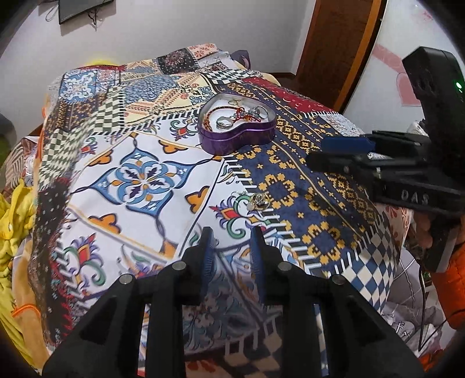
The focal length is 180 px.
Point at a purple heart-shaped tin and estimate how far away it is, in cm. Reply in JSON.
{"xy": [237, 128], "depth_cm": 19.2}
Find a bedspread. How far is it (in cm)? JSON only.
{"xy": [139, 180], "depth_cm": 17.2}
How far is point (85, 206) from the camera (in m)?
0.12
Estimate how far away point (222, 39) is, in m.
1.15
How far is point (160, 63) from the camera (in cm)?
57.2
